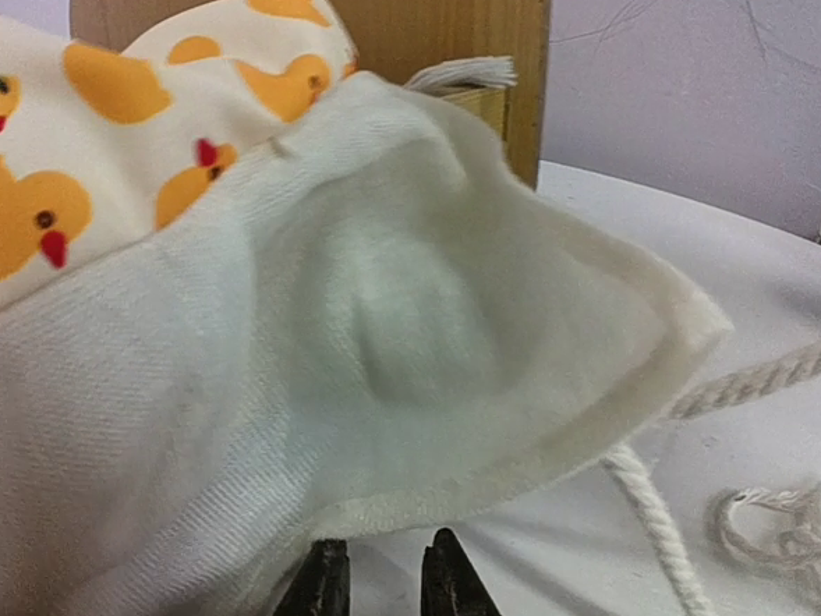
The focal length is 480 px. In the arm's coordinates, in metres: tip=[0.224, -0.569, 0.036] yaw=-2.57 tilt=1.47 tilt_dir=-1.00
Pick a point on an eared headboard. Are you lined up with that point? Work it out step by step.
Eared headboard: at (411, 24)
Going straight down, the gripper lands at: (388, 551)
Offset right in the picture ≈ 0.007 m
Offset up in the picture ≈ 0.123 m
Picture right, in the arm's axes = (cos(yaw), sin(yaw)) = (cos(-2.57), sin(-2.57)) = (-0.841, -0.541)
Picture up, in the arm's axes = (-sin(yaw), cos(yaw)) = (0.541, -0.841)
Move = offset right * picture right + offset up * picture up = 0.007 * (-0.841, -0.541) + 0.123 * (0.541, -0.841) = (0.061, -0.107) m
New position = tip + move = (0.224, -0.569) + (0.061, -0.107) = (0.285, -0.676) m
Length of the move = sqrt(0.061^2 + (-0.107)^2) = 0.123 m
Lined up (within 0.02 m)? 0.123 >= 0.02, so no
